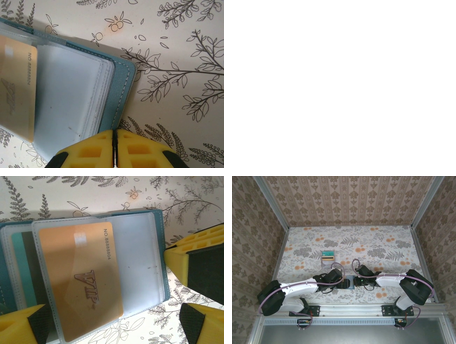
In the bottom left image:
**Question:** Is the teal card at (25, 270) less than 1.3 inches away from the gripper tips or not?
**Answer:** No

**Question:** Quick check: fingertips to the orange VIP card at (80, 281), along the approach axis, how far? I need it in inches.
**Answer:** 0.6 inches

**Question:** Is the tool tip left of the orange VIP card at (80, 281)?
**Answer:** No

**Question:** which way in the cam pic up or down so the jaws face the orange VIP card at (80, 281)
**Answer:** Up

